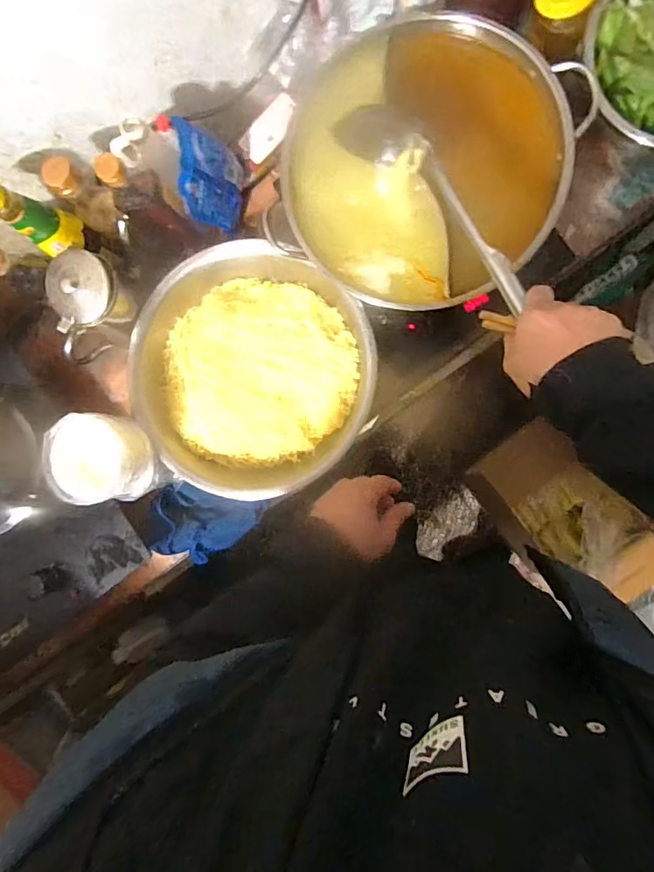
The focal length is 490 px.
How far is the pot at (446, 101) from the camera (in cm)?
66.2
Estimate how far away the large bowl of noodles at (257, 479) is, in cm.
72.1
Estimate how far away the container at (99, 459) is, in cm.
69.4
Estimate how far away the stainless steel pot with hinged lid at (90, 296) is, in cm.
69.1
